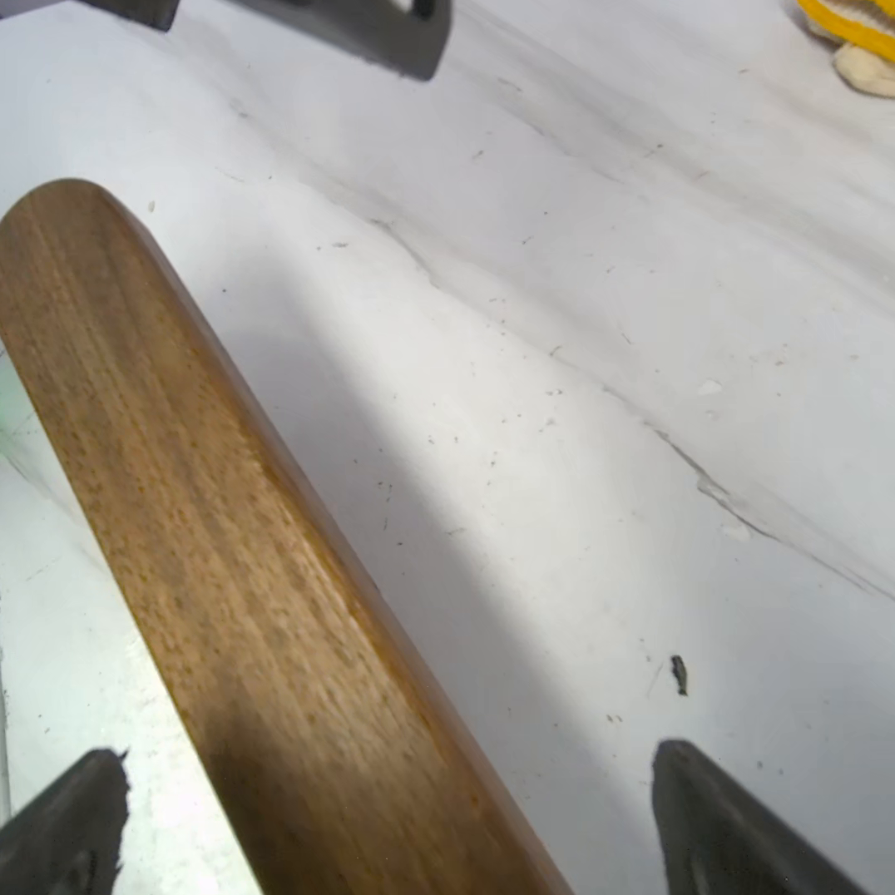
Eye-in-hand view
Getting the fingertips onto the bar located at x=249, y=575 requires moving 2.9 centimetres left, 1.2 centimetres up and 3.6 centimetres forward.
